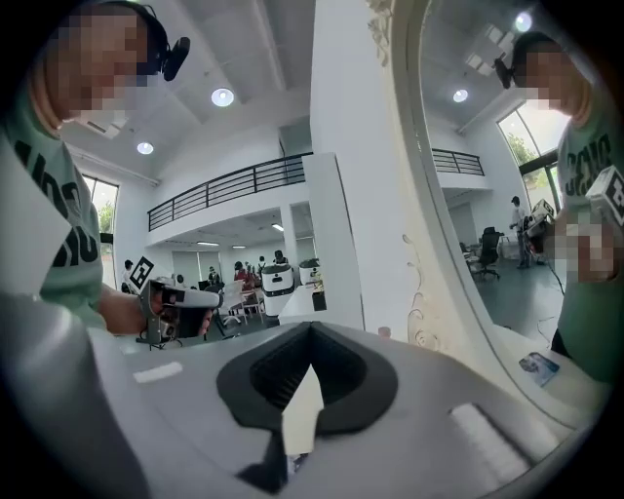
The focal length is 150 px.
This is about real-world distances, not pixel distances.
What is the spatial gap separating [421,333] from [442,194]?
0.955ft

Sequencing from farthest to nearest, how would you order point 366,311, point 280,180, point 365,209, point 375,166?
1. point 280,180
2. point 366,311
3. point 365,209
4. point 375,166

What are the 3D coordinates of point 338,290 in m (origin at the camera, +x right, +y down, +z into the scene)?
(0.183, 0.284, 0.974)

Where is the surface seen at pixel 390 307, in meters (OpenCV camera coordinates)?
(0.296, 0.219, 0.496)

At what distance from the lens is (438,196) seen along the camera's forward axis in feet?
0.659

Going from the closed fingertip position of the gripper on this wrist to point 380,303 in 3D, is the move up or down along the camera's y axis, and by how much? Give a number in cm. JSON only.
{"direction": "down", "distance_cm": 19.1}

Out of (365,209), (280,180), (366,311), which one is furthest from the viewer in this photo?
(280,180)

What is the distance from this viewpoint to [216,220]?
3.369 meters

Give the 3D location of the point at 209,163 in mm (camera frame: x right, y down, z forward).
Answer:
(-3274, -2751, 3745)

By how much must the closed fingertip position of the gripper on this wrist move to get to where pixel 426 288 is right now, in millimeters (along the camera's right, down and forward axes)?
(232, 25, 135)

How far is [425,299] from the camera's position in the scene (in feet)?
0.814

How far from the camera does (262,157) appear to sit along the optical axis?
142.94 inches

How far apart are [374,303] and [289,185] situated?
3.148 metres

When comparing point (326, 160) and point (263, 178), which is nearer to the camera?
point (326, 160)

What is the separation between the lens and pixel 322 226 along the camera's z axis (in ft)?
3.233

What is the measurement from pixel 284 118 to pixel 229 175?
2.287 m

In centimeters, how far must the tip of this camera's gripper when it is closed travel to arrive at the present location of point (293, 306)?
115.2

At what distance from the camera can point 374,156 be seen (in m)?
0.416

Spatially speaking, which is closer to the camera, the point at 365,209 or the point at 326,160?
the point at 365,209

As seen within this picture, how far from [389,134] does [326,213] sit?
0.702 meters

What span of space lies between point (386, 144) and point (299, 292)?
1524 mm

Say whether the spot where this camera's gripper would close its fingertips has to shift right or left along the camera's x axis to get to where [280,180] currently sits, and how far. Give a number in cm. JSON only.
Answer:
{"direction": "left", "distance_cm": 76.7}

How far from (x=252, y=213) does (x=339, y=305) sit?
122.73 inches

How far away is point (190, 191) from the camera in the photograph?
3.611 metres

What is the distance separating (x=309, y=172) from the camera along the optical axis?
1.001m

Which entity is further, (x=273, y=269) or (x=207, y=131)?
(x=207, y=131)

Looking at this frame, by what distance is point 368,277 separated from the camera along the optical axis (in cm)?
77.4
